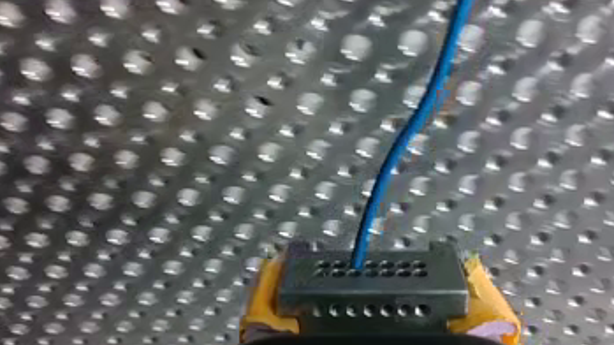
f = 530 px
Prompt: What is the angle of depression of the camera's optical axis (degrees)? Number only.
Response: 56

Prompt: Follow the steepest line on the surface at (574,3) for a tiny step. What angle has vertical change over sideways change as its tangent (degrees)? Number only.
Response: 0

